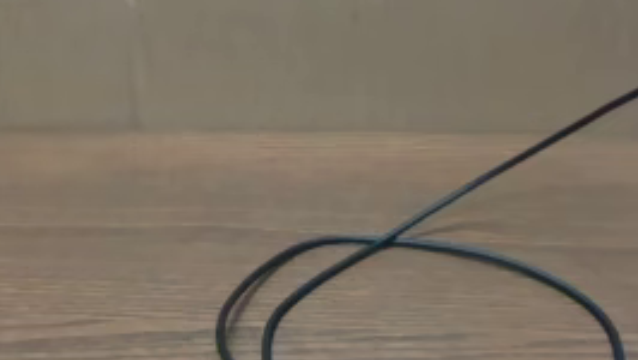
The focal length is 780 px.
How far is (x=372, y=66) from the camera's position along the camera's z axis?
59.4cm

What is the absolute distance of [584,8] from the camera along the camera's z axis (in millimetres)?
572

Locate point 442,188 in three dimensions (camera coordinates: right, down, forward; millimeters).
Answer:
(82, 5, 537)

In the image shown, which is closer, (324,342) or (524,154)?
(324,342)

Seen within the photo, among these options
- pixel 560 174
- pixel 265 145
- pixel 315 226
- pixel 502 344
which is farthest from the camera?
pixel 265 145

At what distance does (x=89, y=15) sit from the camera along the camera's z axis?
580 mm

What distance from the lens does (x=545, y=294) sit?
43.4cm

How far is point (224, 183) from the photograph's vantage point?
53.8 centimetres

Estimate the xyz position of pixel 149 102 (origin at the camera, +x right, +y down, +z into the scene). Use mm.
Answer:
(-136, -62, 612)

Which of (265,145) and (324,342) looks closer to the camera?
(324,342)

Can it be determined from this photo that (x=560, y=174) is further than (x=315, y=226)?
Yes

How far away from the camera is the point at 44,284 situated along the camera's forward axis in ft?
1.42

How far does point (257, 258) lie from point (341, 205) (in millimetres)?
81

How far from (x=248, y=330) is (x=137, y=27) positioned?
0.936ft

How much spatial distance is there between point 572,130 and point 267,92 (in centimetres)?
23.3

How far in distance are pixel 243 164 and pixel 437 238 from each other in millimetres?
158

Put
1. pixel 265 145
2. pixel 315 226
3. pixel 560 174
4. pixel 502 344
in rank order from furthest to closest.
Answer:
pixel 265 145 > pixel 560 174 > pixel 315 226 > pixel 502 344

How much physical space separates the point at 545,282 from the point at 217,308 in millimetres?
182

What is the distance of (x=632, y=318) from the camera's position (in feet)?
1.37

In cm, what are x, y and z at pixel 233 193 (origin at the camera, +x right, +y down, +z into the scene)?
(-5.9, 0.9, 52.8)

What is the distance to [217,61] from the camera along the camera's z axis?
0.60 m

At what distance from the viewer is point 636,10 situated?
57.2cm

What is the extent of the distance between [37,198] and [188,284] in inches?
6.03
